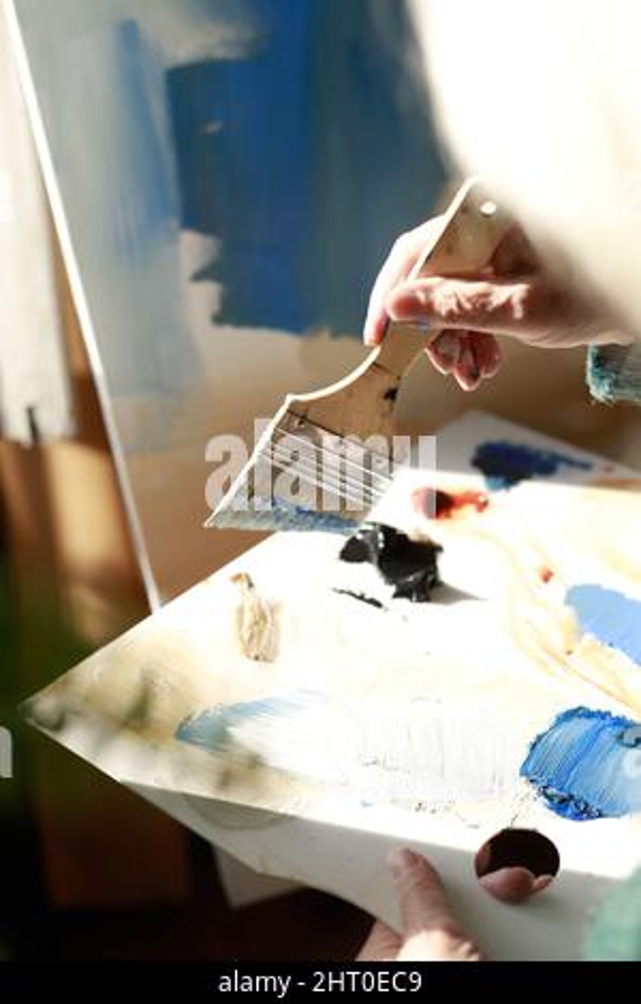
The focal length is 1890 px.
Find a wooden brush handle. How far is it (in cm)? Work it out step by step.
Pixel: (407, 340)
Endpoints: (334, 432), (490, 201)
Span in pixels = √((490 - 334)² + (432 - 201)²) = 279 px
True span ≈ 12.6 cm
Distance from the camera = focal length × true span / span in pixels = 1890 × 12.6 / 279 = 85.4 cm
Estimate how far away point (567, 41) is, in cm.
84.0
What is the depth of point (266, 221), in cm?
97.9
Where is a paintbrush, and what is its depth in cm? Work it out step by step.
Pixel: (351, 411)
Endpoints: (270, 526), (496, 206)
Span in pixels = √((496 - 270)² + (526 - 206)²) = 392 px
True span ≈ 17.8 cm
Distance from the camera = focal length × true span / span in pixels = 1890 × 17.8 / 392 = 85.8 cm
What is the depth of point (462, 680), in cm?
86.1
